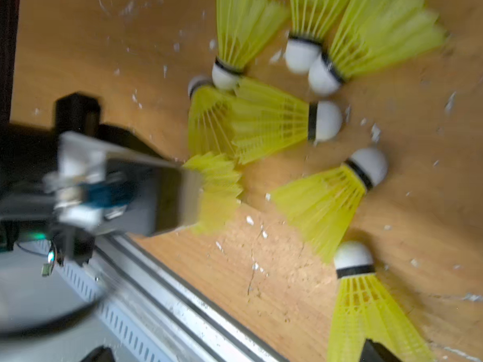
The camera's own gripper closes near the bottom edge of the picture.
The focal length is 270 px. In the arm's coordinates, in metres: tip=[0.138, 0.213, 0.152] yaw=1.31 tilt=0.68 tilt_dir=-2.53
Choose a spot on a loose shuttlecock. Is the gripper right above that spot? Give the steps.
Loose shuttlecock: pixel (370, 314)
Where the gripper would land: (325, 267)
Error right in the image ≈ 0.035 m
Error up in the image ≈ -0.019 m
Image right, in the arm's axes = (cos(yaw), sin(yaw)) = (cos(1.31), sin(1.31)) = (0.258, 0.966)
Image up, in the arm's axes = (-sin(yaw), cos(yaw)) = (-0.966, 0.258)
Move = error right * image right + error up * image up = 0.035 * (0.258, 0.966) + (-0.019) * (-0.966, 0.258) = (0.027, 0.029) m
Goal = tip + move = (0.138, 0.213) + (0.027, 0.029) = (0.165, 0.242) m
Distance to move = sqrt(0.027^2 + 0.029^2) = 0.040 m
Lined up (within 0.02 m)? 0.040 >= 0.02, so no
